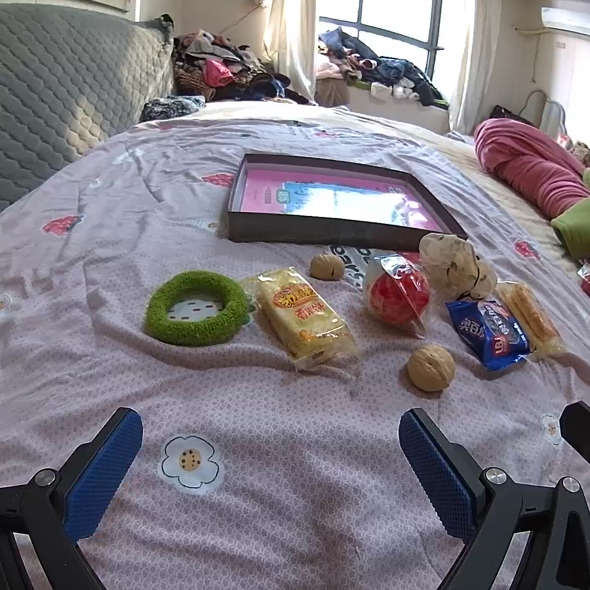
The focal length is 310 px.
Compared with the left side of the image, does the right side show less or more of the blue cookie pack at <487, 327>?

More

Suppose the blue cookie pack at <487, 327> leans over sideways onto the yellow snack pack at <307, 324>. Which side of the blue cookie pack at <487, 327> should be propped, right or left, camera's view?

Left

